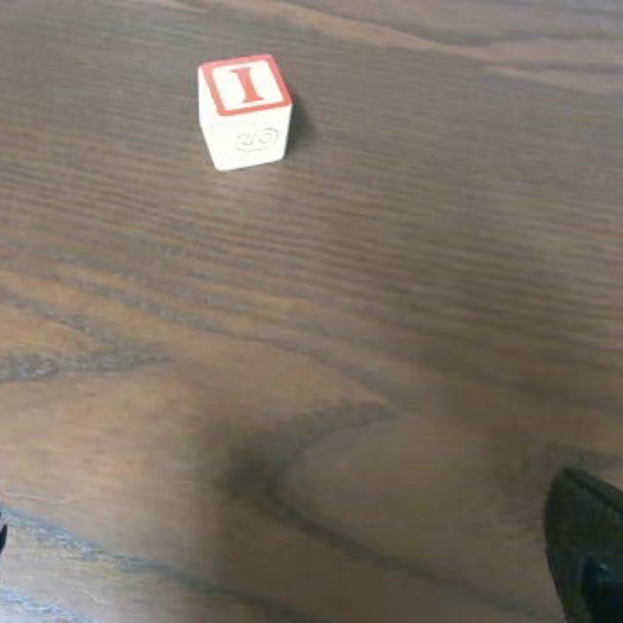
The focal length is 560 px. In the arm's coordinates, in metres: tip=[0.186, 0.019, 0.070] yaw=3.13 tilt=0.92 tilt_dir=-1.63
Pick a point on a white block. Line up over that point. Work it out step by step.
White block: pixel (243, 92)
Spot straight below the gripper: (244, 556)
Gap right in the image ≈ -0.006 m
Gap up in the image ≈ 0.157 m
Image right, in the arm's axes = (cos(yaw), sin(yaw)) = (cos(3.13), sin(3.13)) = (-1.000, 0.012)
Image up, in the arm's axes = (-sin(yaw), cos(yaw)) = (-0.012, -1.000)
Move = gap right * image right + gap up * image up = -0.006 * (-1.000, 0.012) + 0.157 * (-0.012, -1.000) = (0.004, -0.157) m
New position = tip + move = (0.186, 0.019) + (0.004, -0.157) = (0.190, -0.138) m
Distance to move = sqrt(0.004^2 + (-0.157)^2) = 0.157 m
Lined up before moving (within 0.02 m)? 0.157 >= 0.02, so no
